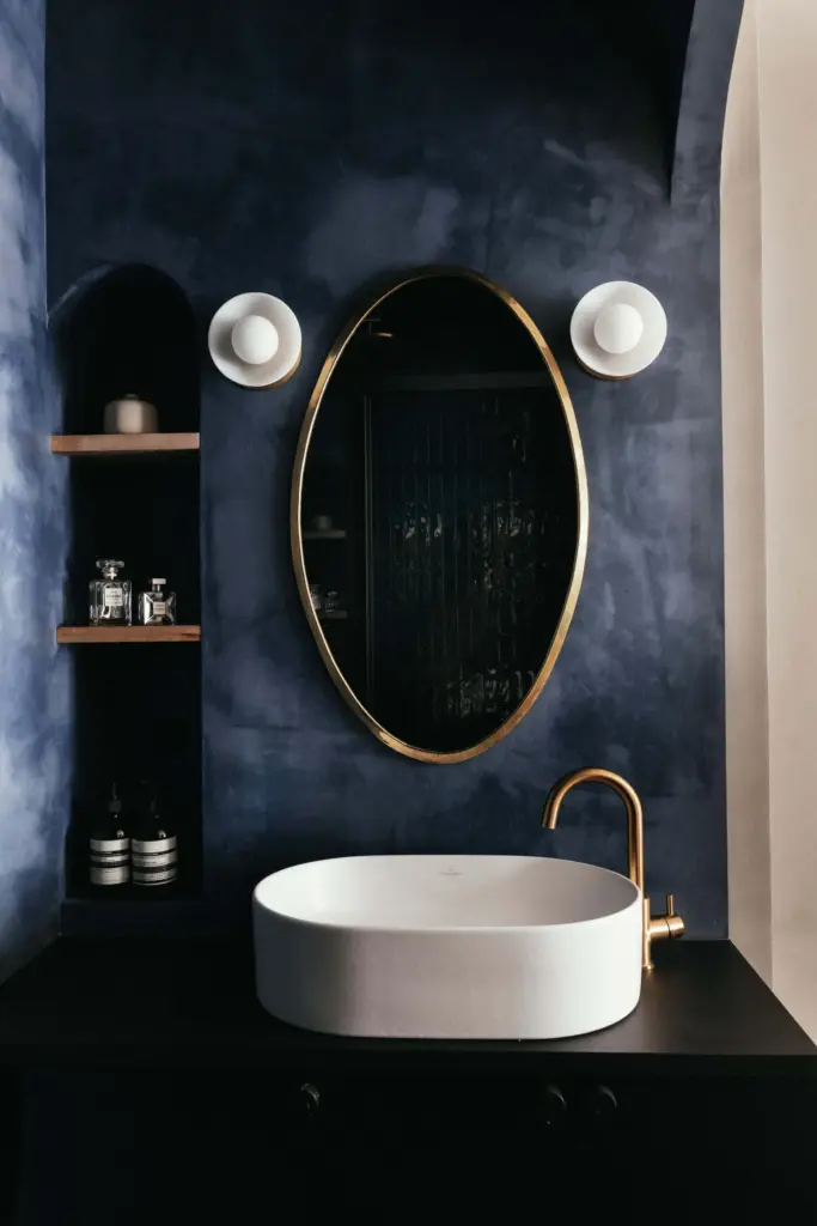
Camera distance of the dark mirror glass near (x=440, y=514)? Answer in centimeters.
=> 263.1 centimeters
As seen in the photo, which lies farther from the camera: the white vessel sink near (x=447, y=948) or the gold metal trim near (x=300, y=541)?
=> the gold metal trim
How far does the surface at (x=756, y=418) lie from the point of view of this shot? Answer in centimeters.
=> 266.9 centimeters
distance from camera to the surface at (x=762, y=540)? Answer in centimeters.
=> 267.2 centimeters
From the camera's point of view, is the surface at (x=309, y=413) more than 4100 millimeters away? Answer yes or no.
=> no
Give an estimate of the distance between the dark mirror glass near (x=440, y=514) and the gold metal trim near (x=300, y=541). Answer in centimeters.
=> 24.5 centimeters
